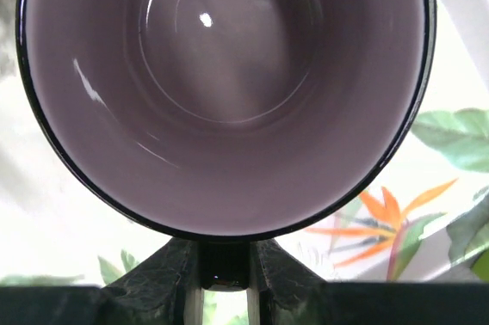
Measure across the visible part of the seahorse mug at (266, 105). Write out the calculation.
Physical size ~ 8.8 cm
Edges: (32, 105), (418, 105)
Apparent size = 418 - 32 = 386 px
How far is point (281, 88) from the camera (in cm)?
15.4
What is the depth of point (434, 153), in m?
0.178
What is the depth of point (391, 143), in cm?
8.8
